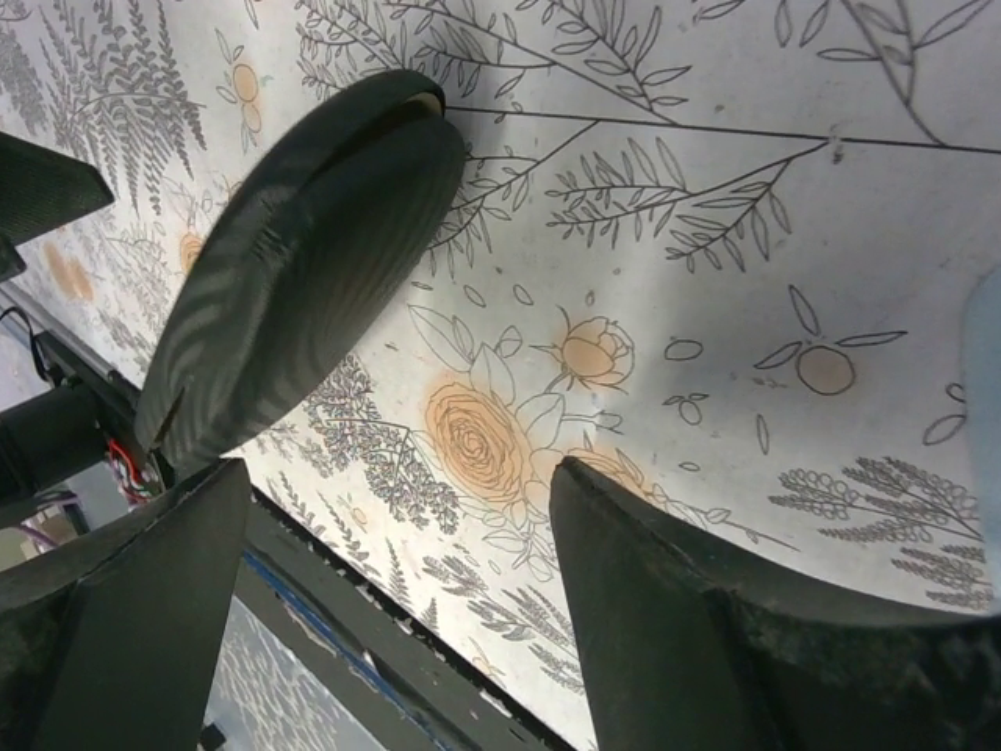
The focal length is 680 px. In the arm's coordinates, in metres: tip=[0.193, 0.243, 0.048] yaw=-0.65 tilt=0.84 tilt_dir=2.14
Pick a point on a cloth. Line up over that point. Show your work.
Cloth: pixel (760, 180)
Spot straight below the gripper: (519, 386)
Offset right in the image ≈ 0.042 m
Offset up in the image ≈ 0.063 m
Image right, in the arm's axes = (cos(yaw), sin(yaw)) = (cos(-0.65), sin(-0.65)) = (0.796, -0.605)
Image up, in the arm's axes = (-sin(yaw), cos(yaw)) = (0.605, 0.796)
Move = offset right · image right + offset up · image up = 0.042 · (0.796, -0.605) + 0.063 · (0.605, 0.796) = (0.072, 0.025) m
New position = tip + move = (0.193, 0.243) + (0.072, 0.025) = (0.265, 0.268) m
Distance to move = √(0.072² + 0.025²) = 0.076 m
Already lined up (within 0.02 m)? 0.076 ≥ 0.02, so no
